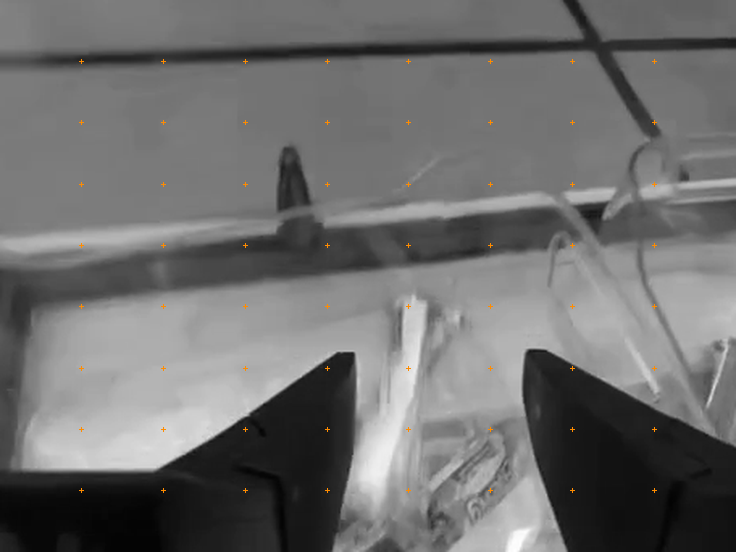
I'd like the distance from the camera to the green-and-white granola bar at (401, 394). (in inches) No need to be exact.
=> Approximately 9 inches.
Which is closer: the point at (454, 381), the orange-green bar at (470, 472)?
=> The orange-green bar at (470, 472).
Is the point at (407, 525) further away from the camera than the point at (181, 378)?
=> No.
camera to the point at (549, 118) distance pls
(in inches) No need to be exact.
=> Approximately 65 inches.
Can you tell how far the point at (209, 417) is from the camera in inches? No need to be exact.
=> Approximately 9 inches.
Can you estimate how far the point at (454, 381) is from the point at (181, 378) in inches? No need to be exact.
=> Approximately 5 inches.
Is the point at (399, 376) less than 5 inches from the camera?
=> No.
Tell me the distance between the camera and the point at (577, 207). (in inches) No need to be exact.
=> Approximately 12 inches.
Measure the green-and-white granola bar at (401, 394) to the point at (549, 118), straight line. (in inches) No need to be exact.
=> Approximately 65 inches.
